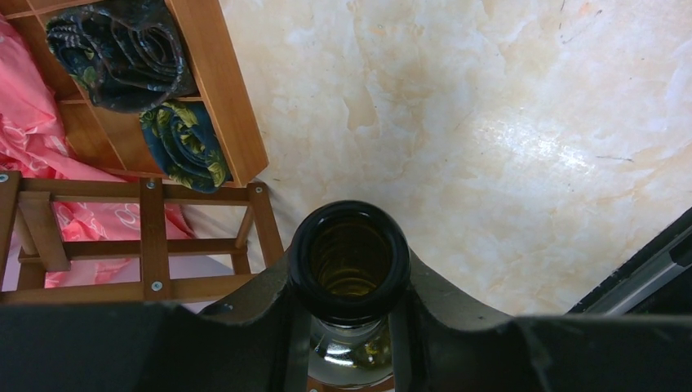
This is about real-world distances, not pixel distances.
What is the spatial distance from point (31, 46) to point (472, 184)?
468mm

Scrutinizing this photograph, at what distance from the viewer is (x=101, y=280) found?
0.526m

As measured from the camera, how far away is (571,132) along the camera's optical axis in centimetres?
24.1

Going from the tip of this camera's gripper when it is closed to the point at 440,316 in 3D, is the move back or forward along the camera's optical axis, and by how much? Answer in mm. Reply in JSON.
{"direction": "back", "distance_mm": 82}

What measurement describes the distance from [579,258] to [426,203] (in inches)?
5.28

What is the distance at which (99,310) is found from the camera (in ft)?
0.112

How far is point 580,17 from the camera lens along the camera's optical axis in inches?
8.02

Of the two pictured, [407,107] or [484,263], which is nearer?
[407,107]

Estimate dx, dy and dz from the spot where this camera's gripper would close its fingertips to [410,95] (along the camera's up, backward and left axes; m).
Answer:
(0.096, -0.122, -0.046)

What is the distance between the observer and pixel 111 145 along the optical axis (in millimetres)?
387

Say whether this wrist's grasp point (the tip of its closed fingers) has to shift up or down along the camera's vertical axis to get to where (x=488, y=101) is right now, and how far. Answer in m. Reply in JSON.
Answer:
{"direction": "up", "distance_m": 0.087}

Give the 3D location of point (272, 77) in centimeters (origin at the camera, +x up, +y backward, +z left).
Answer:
(10.5, -31.2, 7.1)

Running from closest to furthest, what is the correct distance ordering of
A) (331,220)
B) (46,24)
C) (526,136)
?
(331,220), (526,136), (46,24)

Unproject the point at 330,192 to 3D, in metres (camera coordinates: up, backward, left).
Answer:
(0.004, -0.363, 0.022)

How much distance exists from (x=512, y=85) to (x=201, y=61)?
237 mm

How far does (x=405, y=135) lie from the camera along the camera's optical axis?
0.958ft

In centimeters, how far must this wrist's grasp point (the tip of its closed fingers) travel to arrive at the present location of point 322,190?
22.0

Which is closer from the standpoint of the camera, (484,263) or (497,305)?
(484,263)

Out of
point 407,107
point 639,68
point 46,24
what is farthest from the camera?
point 46,24

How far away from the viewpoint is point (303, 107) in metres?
0.318

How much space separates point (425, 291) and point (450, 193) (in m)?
0.233

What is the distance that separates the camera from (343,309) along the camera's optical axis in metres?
0.084

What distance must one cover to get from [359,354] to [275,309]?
7.9cm

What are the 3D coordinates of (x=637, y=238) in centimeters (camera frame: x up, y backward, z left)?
(-3.2, -26.3, -21.6)

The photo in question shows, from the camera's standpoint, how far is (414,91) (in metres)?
0.268

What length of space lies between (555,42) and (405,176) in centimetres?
14.8

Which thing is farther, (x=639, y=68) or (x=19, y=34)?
(x=19, y=34)
